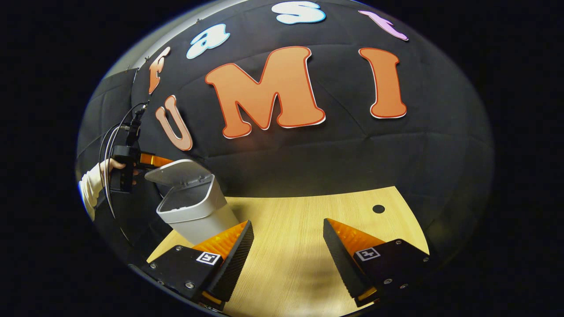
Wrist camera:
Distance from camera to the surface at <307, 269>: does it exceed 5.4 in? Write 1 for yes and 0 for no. 1
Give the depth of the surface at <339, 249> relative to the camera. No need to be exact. around 9 cm
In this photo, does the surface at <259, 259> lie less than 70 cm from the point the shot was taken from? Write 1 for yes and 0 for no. 1
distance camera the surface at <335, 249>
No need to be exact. around 10 cm
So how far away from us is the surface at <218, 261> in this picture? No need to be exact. around 6 cm
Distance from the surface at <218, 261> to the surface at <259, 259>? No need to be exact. around 47 cm
